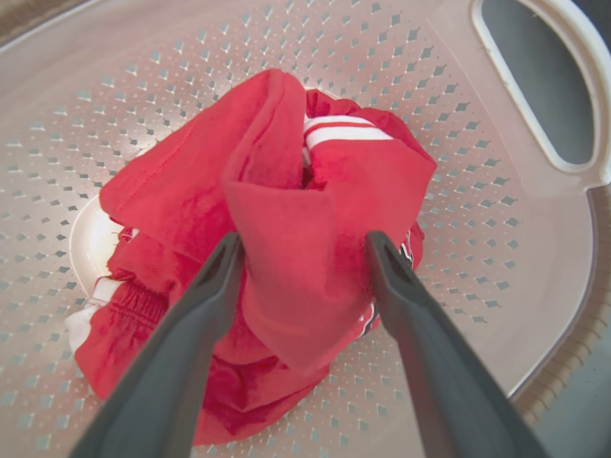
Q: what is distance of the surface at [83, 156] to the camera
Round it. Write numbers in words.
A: Twenty centimetres.
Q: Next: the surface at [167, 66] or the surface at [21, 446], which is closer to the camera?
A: The surface at [21, 446].
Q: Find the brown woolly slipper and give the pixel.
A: No brown woolly slipper in view.
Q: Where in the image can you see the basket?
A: [488, 208]
